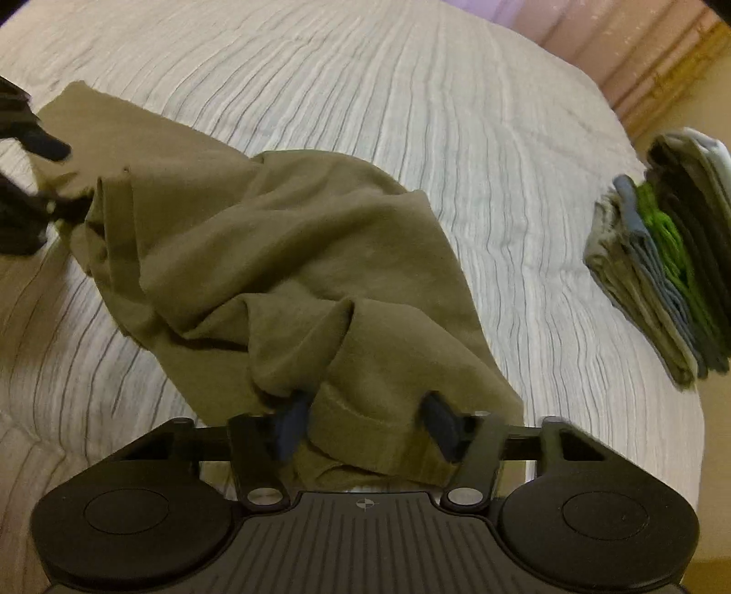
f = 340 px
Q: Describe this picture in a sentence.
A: A black gripper reaches over a crumpled olive-brown cloth on a pale, striped surface, with a pile of folded fabrics off to the right and another dark gripper at the left edge.
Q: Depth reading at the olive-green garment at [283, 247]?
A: 16.3 cm
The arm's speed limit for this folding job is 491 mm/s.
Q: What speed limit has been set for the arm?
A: 491 mm/s
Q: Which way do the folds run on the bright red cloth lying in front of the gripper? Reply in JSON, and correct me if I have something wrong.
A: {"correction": "The cloth in front of the gripper is olive-brown, not bright red.", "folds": "It is crumpled, with folds running in various directions."}
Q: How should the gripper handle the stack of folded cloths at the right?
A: Support the stack from underneath and keep it level so the folded layers don't slide apart.
